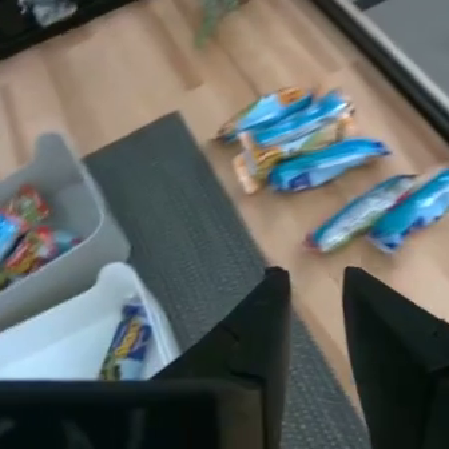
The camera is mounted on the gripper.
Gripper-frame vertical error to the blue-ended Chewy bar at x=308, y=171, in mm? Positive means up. -58
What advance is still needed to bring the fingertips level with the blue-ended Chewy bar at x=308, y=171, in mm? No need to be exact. 335
